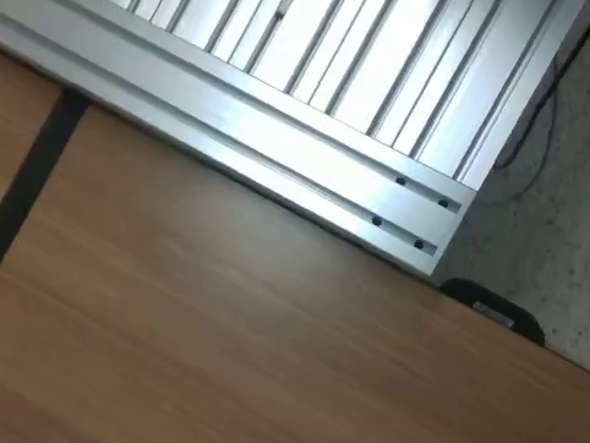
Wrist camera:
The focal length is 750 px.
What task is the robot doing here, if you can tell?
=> Can't tell, no manipulation visible
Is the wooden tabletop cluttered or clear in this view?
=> The visible part of the wooden surface is clear apart from a black strip.
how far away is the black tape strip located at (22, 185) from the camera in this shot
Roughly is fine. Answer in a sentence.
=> I'd estimate 56 centimetres.
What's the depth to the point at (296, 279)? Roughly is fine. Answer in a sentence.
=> I'd say 53 centimetres.
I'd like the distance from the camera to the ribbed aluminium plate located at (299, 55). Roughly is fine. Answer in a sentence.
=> That's 50 centimetres.
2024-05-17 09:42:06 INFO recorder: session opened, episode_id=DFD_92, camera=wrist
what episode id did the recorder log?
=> DFD_92
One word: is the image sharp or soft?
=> Soft
